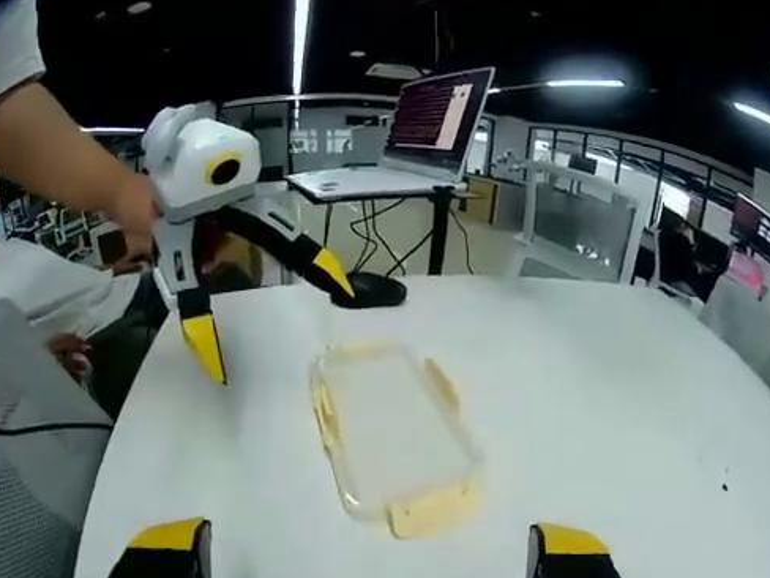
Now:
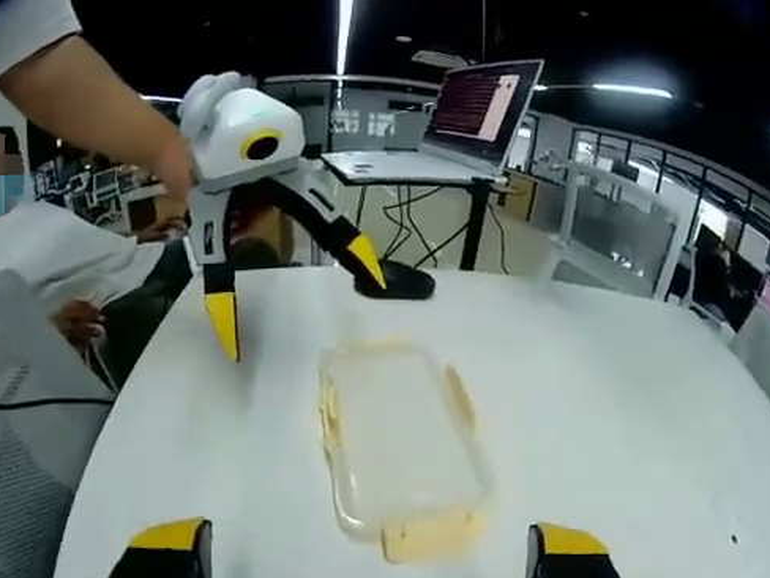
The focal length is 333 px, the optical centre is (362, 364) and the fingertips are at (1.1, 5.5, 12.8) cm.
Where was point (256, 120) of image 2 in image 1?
[219, 144]
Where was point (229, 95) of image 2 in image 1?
[189, 125]
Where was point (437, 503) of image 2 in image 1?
[434, 481]
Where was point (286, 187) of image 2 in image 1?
[246, 213]
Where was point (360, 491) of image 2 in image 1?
[361, 477]
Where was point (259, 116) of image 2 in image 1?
[221, 139]
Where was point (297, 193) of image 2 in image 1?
[258, 218]
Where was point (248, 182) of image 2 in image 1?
[211, 210]
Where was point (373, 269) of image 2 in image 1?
[342, 282]
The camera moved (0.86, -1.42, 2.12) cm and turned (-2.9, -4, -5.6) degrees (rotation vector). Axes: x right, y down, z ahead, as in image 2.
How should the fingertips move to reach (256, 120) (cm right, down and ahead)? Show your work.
Same point in image 1: (219, 144)
Lens distortion: too large to triangulate
Depth ≈ 15.3 cm
Right of the camera ≈ -6.4 cm
Down from the camera ≈ -14.6 cm
Offset = (right, down, depth) - fingertips = (-6.4, -14.6, 15.3) - (1.1, 5.5, 12.8) = (-7.5, -20.1, 2.5) cm
Between the fingers? no
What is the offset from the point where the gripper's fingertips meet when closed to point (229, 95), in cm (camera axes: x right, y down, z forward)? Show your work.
Same point in image 1: (189, 125)
Lens distortion: too large to triangulate
Depth ≈ 14.8 cm
Right of the camera ≈ -8.5 cm
Down from the camera ≈ -17.2 cm
Offset = (right, down, depth) - fingertips = (-8.5, -17.2, 14.8) - (1.1, 5.5, 12.8) = (-9.6, -22.7, 2.0) cm
Between the fingers? no
